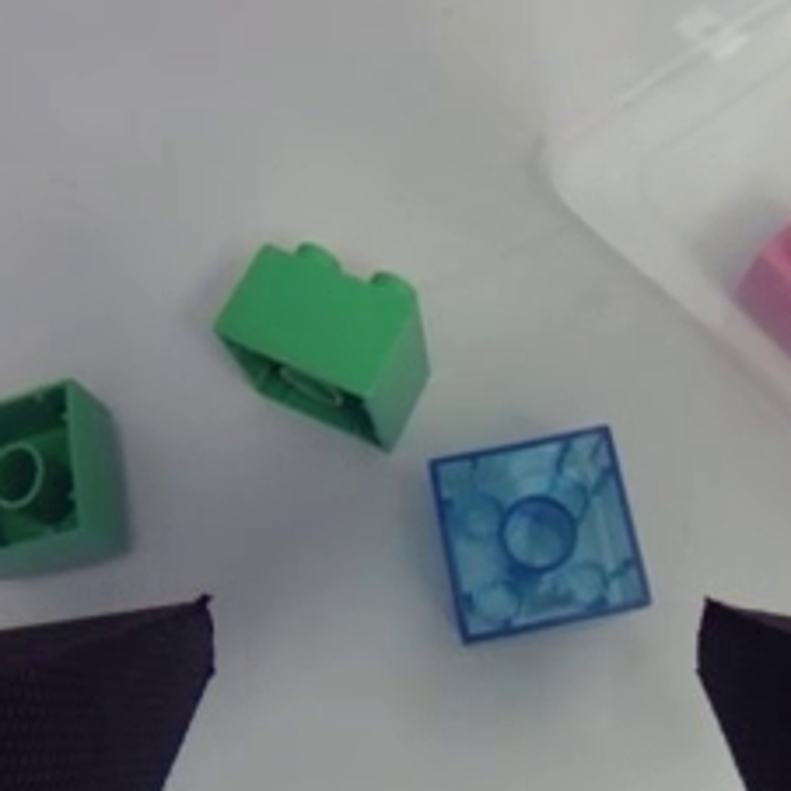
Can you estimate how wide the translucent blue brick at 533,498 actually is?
Maybe 31 mm.

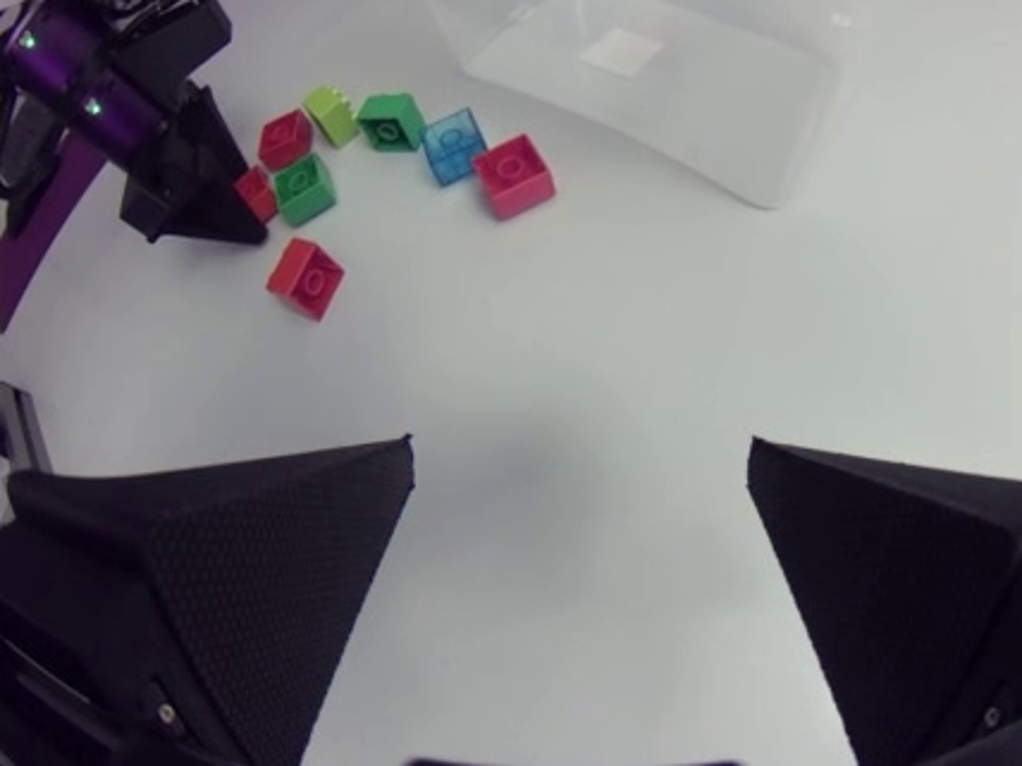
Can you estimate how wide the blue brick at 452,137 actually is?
Maybe 32 mm.

